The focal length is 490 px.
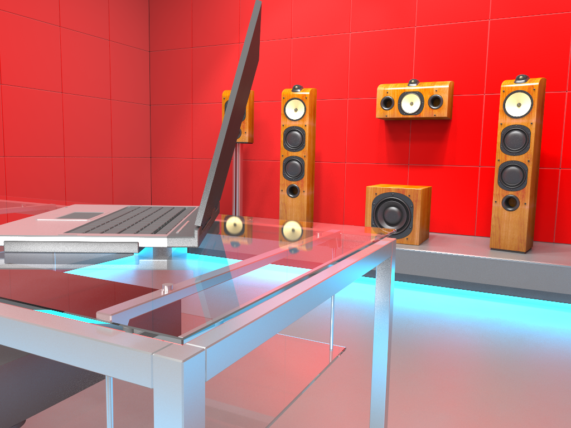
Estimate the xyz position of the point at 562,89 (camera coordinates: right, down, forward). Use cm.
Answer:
(181, -81, 322)

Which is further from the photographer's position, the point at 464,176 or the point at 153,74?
the point at 153,74

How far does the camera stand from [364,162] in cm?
387

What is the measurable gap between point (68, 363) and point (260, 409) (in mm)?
334

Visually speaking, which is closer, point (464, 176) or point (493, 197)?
point (493, 197)

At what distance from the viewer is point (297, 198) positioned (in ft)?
11.7

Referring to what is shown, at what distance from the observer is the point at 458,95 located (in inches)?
138

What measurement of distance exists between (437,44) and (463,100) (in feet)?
1.46

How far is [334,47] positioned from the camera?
153 inches

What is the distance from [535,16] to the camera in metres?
3.25

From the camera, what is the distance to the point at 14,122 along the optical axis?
11.6ft

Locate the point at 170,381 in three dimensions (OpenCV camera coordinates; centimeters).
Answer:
(-7, 11, 32)

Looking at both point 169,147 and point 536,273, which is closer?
point 536,273

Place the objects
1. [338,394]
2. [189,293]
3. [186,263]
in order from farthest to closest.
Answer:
[338,394] → [186,263] → [189,293]

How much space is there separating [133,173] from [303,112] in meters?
1.95

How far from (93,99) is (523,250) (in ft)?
11.4

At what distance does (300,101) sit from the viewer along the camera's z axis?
3.47 meters

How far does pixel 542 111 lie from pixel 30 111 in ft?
11.5

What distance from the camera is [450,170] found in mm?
3586

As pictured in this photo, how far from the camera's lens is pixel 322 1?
12.8 feet

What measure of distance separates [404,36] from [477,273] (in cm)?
185

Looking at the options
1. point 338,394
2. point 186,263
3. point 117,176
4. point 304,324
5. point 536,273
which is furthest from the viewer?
point 117,176

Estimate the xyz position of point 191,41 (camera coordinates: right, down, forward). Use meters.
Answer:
(-0.85, -1.56, 4.47)
